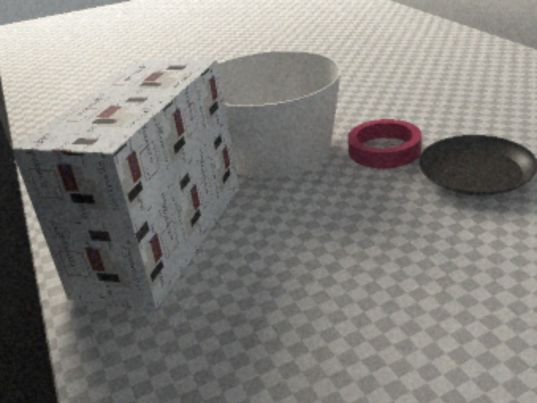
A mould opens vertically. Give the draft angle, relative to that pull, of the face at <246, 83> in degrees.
11°
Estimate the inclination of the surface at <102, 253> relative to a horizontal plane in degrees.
90°
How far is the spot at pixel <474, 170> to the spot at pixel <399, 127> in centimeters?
13.5cm
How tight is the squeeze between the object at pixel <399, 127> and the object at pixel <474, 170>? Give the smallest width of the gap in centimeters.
1.2cm
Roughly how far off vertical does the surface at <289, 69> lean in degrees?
11°
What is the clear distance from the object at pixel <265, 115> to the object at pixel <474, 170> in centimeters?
12.3cm
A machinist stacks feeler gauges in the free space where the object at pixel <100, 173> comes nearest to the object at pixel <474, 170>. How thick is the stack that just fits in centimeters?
22.8cm
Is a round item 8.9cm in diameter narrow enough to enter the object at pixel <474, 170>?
Yes
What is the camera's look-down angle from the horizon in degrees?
32°
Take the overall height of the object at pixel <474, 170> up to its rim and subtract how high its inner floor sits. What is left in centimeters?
1.4cm
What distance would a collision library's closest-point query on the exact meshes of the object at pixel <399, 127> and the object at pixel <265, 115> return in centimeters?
2.1cm
